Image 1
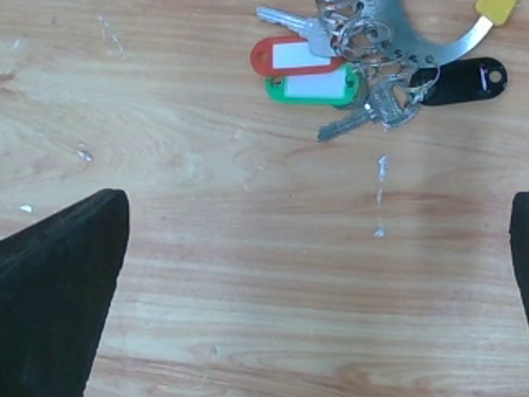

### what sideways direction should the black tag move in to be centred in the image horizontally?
left

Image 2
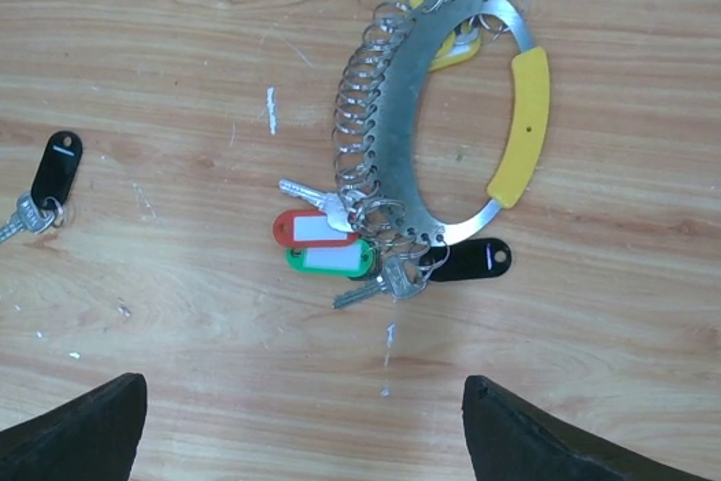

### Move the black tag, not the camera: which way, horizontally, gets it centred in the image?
right

